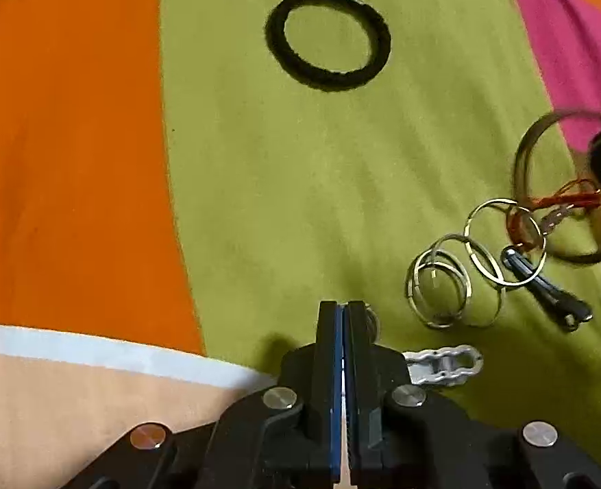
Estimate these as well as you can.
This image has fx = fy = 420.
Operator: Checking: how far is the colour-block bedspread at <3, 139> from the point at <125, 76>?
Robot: 5.2 centimetres
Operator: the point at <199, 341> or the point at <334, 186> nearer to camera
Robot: the point at <199, 341>
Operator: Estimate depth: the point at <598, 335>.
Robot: 17.1 centimetres
